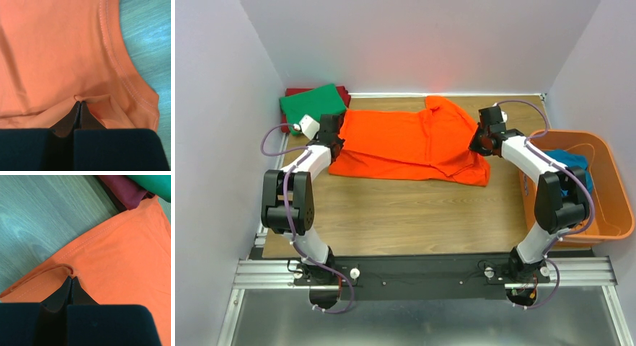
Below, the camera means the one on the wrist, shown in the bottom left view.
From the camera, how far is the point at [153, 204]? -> About 0.283 metres from the camera.
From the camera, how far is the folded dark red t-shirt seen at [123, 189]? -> About 0.193 metres from the camera.
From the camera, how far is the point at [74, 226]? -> About 0.218 metres from the camera.
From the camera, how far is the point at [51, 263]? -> About 0.205 metres from the camera.
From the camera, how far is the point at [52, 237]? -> About 0.205 metres from the camera.
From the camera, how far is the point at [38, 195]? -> About 0.192 metres from the camera.
